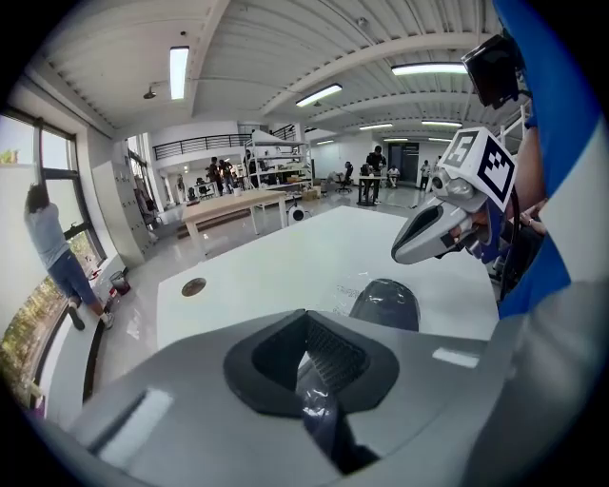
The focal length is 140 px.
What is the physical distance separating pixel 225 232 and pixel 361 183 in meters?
3.484

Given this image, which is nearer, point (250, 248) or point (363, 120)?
point (250, 248)

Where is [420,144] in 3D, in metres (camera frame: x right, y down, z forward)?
(5.676, -4.634, 4.885)

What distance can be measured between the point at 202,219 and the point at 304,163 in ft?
13.088

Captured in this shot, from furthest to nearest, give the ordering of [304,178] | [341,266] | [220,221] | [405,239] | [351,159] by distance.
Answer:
[351,159] → [304,178] → [220,221] → [341,266] → [405,239]

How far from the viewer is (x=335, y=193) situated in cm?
500.8

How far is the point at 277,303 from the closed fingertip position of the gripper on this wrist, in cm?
14.0

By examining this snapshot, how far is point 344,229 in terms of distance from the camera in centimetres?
47.3

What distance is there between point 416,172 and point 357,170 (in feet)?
10.602

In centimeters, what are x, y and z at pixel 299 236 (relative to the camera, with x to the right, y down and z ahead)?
(-0.7, -1.4, 45.2)

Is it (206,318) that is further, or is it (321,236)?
(321,236)

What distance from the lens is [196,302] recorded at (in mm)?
226

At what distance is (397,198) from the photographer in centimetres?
410.4

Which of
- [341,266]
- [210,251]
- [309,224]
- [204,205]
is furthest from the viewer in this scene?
[210,251]

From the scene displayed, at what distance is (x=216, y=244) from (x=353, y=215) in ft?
7.260

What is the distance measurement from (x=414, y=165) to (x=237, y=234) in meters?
8.064

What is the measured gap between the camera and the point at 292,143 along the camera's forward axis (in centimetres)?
376.4

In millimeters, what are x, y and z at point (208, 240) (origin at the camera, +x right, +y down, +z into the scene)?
(-1665, -10, 2325)

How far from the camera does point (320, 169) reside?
5.986m

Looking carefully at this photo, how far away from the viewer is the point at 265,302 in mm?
231

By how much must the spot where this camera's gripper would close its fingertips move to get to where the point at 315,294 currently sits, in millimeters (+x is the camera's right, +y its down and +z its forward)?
(17, 42, 133)

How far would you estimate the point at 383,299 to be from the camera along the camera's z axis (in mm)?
198

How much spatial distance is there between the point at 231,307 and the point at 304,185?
15.685 feet

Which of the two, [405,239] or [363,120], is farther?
[363,120]

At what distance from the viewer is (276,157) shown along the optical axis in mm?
3594

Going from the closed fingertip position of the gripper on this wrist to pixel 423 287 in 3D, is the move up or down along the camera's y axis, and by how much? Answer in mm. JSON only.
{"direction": "down", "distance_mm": 38}

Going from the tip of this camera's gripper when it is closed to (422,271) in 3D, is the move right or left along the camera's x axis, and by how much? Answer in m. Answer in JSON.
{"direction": "right", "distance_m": 0.261}
